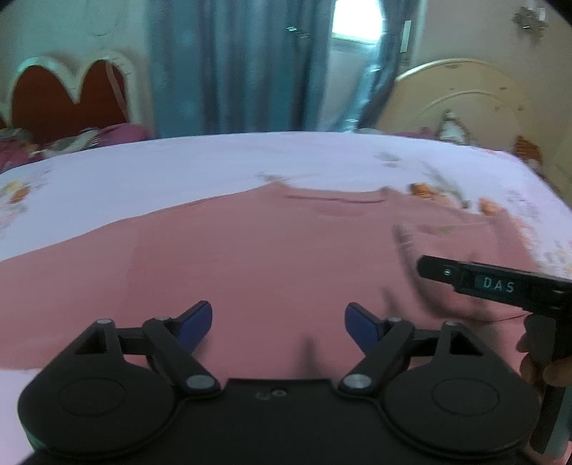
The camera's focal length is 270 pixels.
For the spot at [84, 142] and the spot at [430, 157], how much farther from the camera is the first? In centimetres, please. Answer in a sentence. -> Taking the spot at [430, 157] as the reference, the spot at [84, 142] is farther away by 51.8 cm.
Find the depth of the spot at [284, 145]. In centimetres, please. Answer in a sentence. -> In this image, the depth of the spot at [284, 145] is roughly 47.7 cm.
what depth is the spot at [287, 289] at
In centimetres, please. Answer in a sentence. -> The camera is separated from the spot at [287, 289] by 24.9 cm.
Is the spot at [130, 104] set back farther from the camera than the spot at [468, 204]? Answer yes or no. -> yes
Distance of the spot at [484, 281] from the lens? In centimetres, please. Answer in a sentence. -> Along the camera's viewing axis, the spot at [484, 281] is 14.4 cm out.
what's the real distance the spot at [130, 104] to the spot at [430, 157]
In centimetres, please. Answer in a sentence. -> The straight-line distance between the spot at [130, 104] and the spot at [430, 157] is 139.0 cm.
